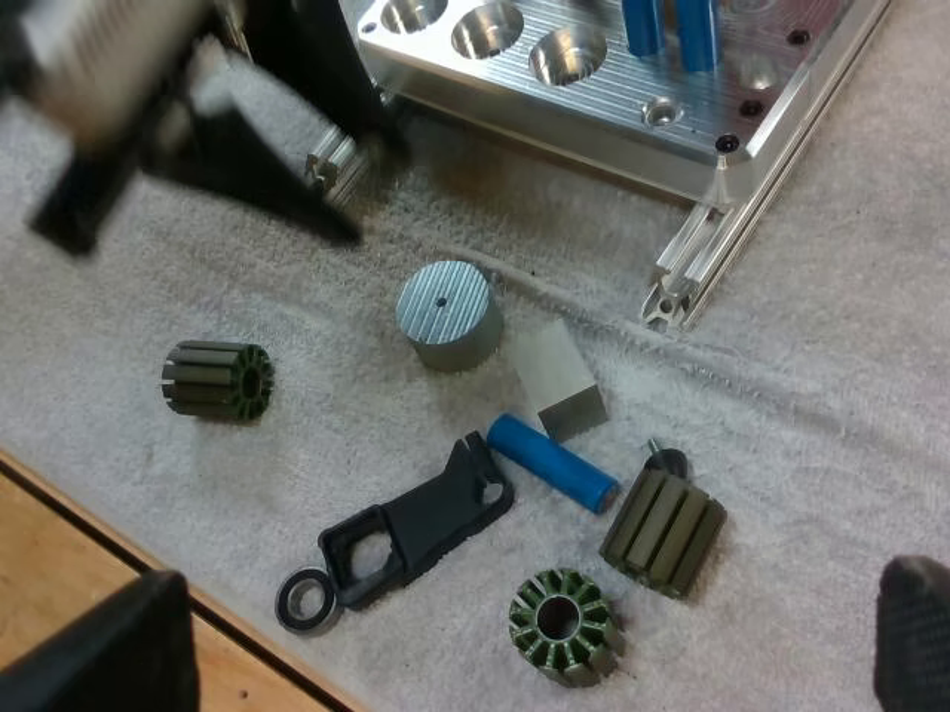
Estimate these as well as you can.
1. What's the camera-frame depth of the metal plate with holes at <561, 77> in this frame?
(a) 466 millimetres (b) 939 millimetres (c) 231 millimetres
a
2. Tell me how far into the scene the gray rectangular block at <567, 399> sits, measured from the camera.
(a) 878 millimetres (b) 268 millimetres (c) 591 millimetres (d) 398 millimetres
d
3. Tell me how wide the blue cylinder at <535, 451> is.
16 millimetres
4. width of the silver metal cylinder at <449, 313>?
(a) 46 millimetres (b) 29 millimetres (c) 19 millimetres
a
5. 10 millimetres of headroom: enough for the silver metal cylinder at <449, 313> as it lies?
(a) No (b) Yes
a
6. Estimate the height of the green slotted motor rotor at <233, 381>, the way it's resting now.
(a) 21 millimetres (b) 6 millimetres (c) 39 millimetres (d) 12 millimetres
c
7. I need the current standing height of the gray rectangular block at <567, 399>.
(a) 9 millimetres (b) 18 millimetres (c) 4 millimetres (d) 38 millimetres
d
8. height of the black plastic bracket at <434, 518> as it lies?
16 millimetres
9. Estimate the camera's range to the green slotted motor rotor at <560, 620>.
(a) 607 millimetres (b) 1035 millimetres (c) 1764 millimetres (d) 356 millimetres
d
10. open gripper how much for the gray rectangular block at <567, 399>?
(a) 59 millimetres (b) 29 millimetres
b
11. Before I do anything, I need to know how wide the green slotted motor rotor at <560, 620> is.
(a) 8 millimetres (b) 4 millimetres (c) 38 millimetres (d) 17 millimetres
c
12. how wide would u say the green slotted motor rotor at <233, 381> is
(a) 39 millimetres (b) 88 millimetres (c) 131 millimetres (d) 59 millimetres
a
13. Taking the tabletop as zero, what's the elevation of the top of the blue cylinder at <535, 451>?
16 millimetres
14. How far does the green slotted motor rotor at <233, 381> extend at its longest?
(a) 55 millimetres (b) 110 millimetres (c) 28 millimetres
a
